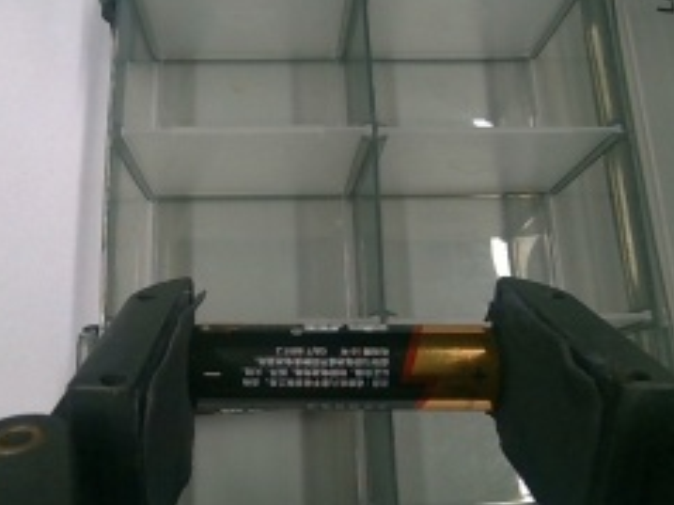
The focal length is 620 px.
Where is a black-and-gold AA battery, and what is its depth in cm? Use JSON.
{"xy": [263, 365], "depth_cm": 8.4}
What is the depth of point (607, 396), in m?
0.065
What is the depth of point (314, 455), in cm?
17.3
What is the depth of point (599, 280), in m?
0.186
